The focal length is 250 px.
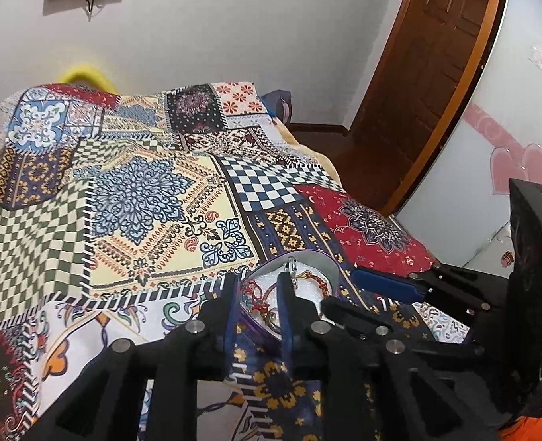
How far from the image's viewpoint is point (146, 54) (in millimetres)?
902

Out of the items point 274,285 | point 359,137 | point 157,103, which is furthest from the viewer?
point 359,137

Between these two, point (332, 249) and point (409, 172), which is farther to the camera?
point (409, 172)

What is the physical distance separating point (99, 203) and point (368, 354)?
28.5cm

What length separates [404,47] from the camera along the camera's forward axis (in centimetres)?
132.2

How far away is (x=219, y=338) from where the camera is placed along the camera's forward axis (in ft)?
0.26

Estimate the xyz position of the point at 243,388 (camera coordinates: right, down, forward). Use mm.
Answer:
(-19, 129, 155)

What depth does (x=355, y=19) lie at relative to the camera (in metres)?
1.25

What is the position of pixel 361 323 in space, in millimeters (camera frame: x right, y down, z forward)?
(53, 60, 128)

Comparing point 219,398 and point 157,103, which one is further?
point 157,103

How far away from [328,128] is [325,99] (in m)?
0.33

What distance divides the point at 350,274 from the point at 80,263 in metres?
0.28

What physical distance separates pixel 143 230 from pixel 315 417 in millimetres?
233

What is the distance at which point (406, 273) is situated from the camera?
0.879ft

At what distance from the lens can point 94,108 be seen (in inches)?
14.34

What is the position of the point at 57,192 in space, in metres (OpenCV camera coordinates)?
(-0.307, -0.040, 0.251)

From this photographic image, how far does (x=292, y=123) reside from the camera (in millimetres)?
1821

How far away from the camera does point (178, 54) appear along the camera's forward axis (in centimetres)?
99.4

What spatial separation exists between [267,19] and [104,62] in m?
0.92

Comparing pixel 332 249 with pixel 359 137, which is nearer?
pixel 332 249

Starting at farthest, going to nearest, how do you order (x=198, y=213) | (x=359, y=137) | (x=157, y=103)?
(x=359, y=137) → (x=157, y=103) → (x=198, y=213)

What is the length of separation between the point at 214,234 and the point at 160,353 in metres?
0.19

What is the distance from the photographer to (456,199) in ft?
2.90
